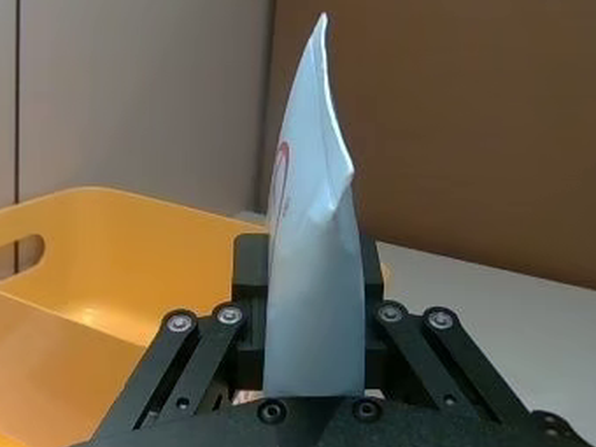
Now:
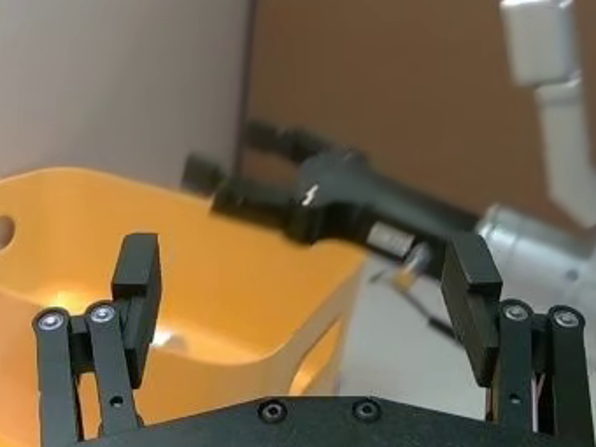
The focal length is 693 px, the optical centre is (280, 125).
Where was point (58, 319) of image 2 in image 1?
moved
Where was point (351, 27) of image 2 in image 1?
[367, 45]
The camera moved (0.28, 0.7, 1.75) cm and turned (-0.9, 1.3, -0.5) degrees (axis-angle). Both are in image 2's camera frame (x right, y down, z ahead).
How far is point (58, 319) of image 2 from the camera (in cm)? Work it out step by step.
In image 1: it moved, so can't triangulate
Depth ~ 15.8 cm
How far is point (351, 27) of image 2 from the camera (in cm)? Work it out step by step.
In image 1: (367, 45)
Lens distortion: small
Without the rotation = (367, 45) rotated by (0.9, -1.3, 0.5) degrees = (352, 35)
Disparity in y = 35 - 27 = 8 px, too small to triangulate
Depth ~ 85.5 cm
